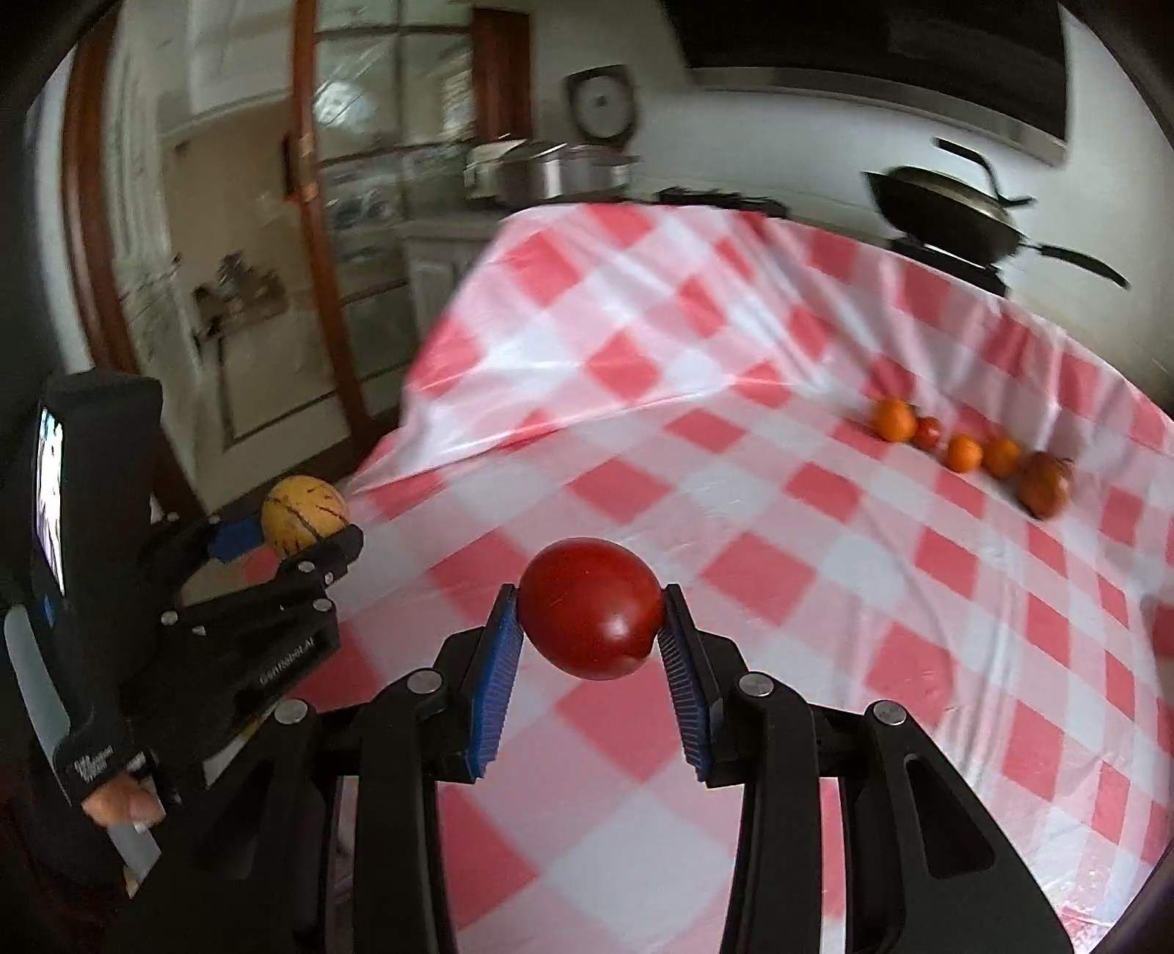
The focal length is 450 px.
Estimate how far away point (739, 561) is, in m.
0.261
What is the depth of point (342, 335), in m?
1.309
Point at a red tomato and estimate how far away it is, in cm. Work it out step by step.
Position in the image: (588, 597)
Endpoints: (521, 579), (655, 635)
Apparent span = sqrt((655 - 521)**2 + (635 - 579)**2) = 145 px
Real span ~ 3.6 cm
Distance from the camera = focal length * real span / apparent span = 450 * 3.6 / 145 = 11.2 cm
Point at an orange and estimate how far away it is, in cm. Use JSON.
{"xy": [894, 422], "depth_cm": 35.0}
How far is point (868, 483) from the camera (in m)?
0.322
